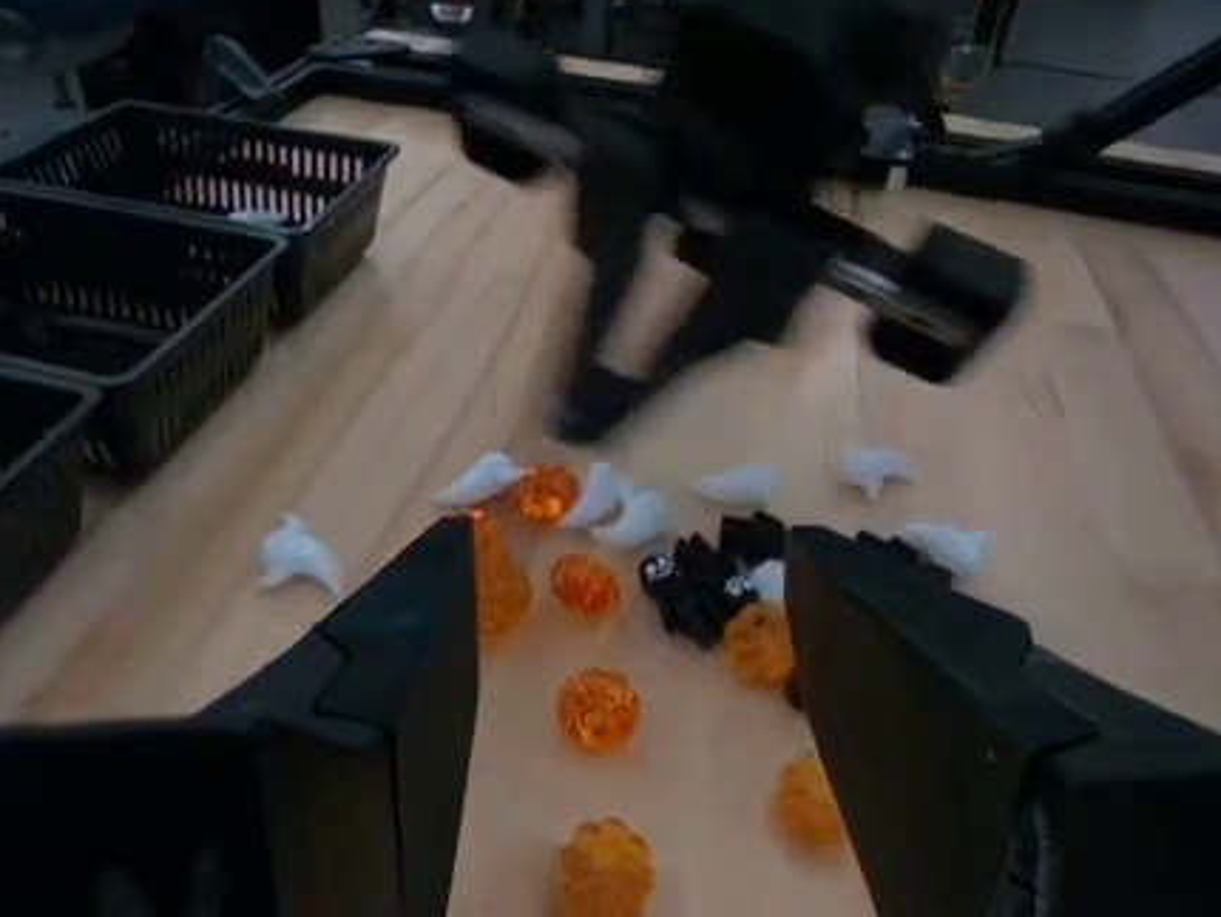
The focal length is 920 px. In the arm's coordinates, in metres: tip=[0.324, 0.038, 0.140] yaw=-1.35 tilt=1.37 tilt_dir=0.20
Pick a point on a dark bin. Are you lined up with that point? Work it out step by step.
Dark bin: at (200, 166)
Spot straight below the gripper: below the image
Offset right in the image ≈ -0.210 m
Offset up in the image ≈ 0.387 m
Image right, in the arm's axes = (cos(yaw), sin(yaw)) = (cos(-1.35), sin(-1.35)) = (0.219, -0.976)
Image up, in the arm's axes = (-sin(yaw), cos(yaw)) = (0.976, 0.219)
Move = offset right × image right + offset up × image up = -0.210 × (0.219, -0.976) + 0.387 × (0.976, 0.219) = (0.332, 0.290) m
New position = tip + move = (0.324, 0.038) + (0.332, 0.290) = (0.656, 0.328) m
Distance to move = √(0.332² + 0.290²) = 0.441 m
Lined up (within 0.02 m)? 0.441 ≥ 0.02, so no
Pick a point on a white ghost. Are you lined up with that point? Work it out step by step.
White ghost: at (293, 557)
Spot straight below the gripper: below the image
Offset right in the image ≈ -0.094 m
Offset up in the image ≈ 0.138 m
Image right, in the arm's axes = (cos(yaw), sin(yaw)) = (cos(-1.35), sin(-1.35)) = (0.219, -0.976)
Image up, in the arm's axes = (-sin(yaw), cos(yaw)) = (0.976, 0.219)
Move = offset right × image right + offset up × image up = -0.094 × (0.219, -0.976) + 0.138 × (0.976, 0.219) = (0.114, 0.122) m
New position = tip + move = (0.324, 0.038) + (0.114, 0.122) = (0.438, 0.160) m
Distance to move = √(0.114² + 0.122²) = 0.167 m
Lined up (within 0.02 m)? 0.167 ≥ 0.02, so no
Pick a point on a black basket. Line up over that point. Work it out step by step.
Black basket: at (72, 290)
Spot straight below the gripper: below the image
Offset right in the image ≈ -0.231 m
Offset up in the image ≈ 0.283 m
Image right, in the arm's axes = (cos(yaw), sin(yaw)) = (cos(-1.35), sin(-1.35)) = (0.219, -0.976)
Image up, in the arm's axes = (-sin(yaw), cos(yaw)) = (0.976, 0.219)
Move = offset right × image right + offset up × image up = -0.231 × (0.219, -0.976) + 0.283 × (0.976, 0.219) = (0.226, 0.287) m
New position = tip + move = (0.324, 0.038) + (0.226, 0.287) = (0.550, 0.325) m
Distance to move = √(0.226² + 0.287²) = 0.365 m
Already lined up (within 0.02 m)? 0.365 ≥ 0.02, so no
